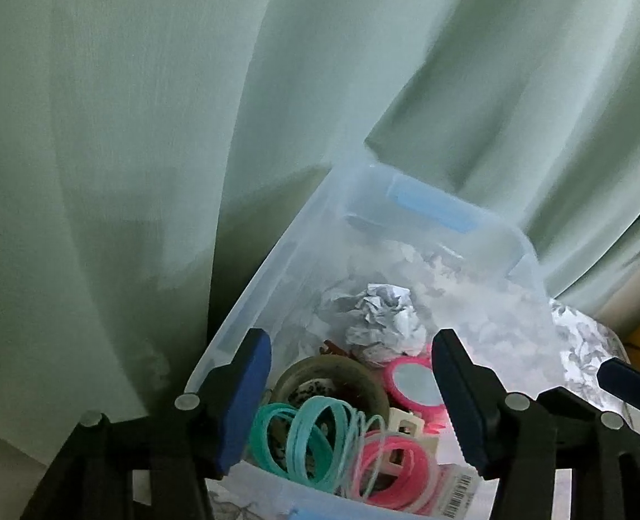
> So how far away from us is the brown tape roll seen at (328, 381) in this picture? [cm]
Around 25.8 centimetres
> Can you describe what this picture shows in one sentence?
A black gripper reaches toward a clear plastic bin holding colourful bands, a roll of tape and crumpled paper or foil, with a pale green curtain behind it.
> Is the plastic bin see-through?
Yes, the bin is translucent.
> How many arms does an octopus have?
Eight arms
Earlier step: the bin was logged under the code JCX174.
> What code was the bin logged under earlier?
JCX174
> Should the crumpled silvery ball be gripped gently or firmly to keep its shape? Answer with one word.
Gently
